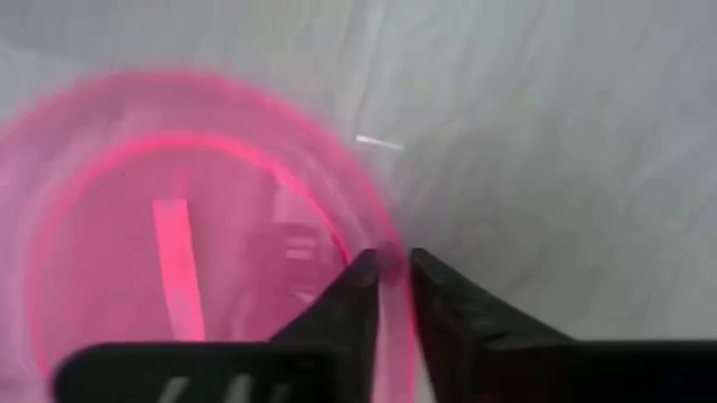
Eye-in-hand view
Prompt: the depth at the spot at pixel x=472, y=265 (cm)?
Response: 11.7

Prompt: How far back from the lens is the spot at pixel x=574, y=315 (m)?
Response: 0.113

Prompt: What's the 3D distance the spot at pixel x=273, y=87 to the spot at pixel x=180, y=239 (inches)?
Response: 2.5

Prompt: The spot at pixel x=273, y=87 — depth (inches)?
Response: 4.7

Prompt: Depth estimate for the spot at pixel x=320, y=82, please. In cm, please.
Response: 11.9

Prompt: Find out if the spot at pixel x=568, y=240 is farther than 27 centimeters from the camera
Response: no

